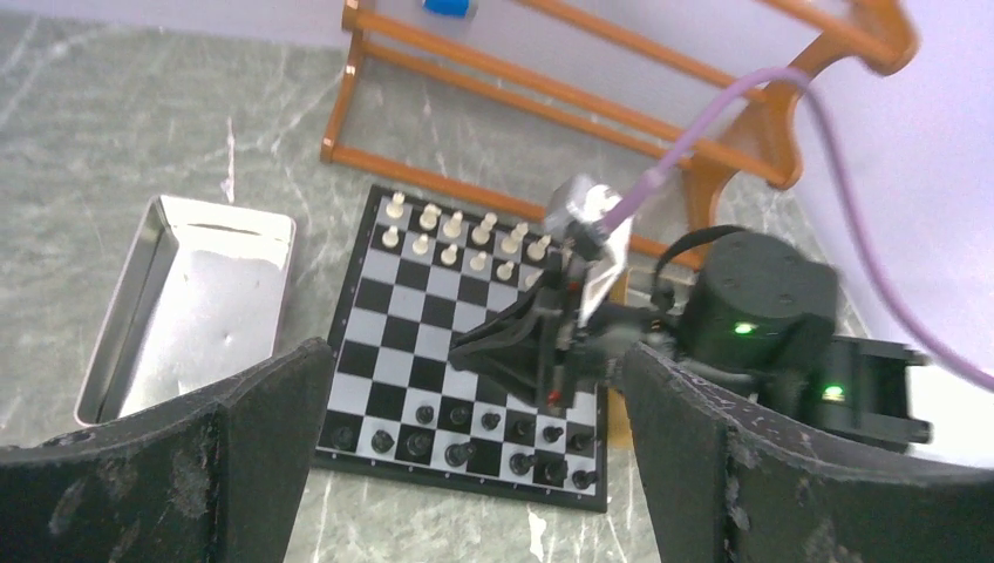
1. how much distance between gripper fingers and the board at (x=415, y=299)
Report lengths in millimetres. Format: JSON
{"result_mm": 349}
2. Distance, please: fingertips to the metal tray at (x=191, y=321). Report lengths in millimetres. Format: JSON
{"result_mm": 375}
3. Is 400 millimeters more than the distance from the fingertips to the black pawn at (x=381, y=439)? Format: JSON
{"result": true}
